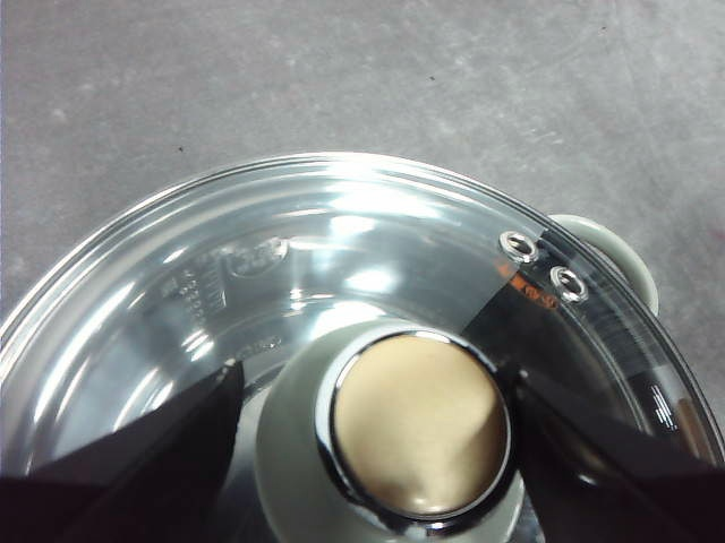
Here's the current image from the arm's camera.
| TCP line-up move for the knob near (414, 436) | Right: 0.9 cm; down: 0.0 cm. |
